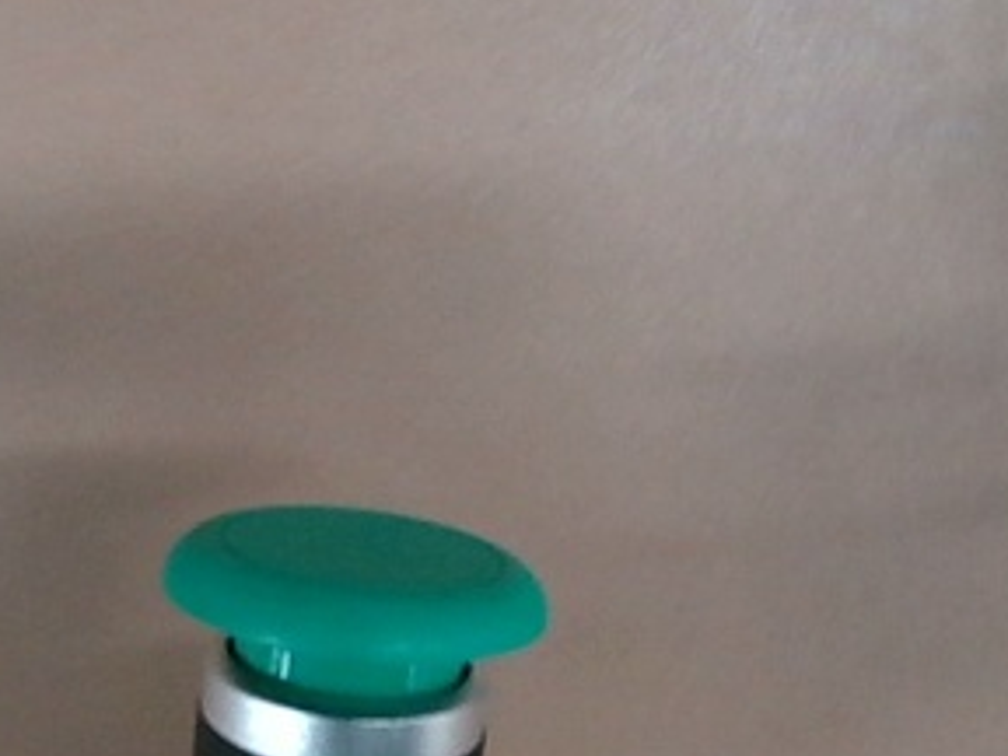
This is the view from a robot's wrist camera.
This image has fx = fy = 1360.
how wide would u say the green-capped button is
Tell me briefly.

About 3.7 centimeters, judging by the image.

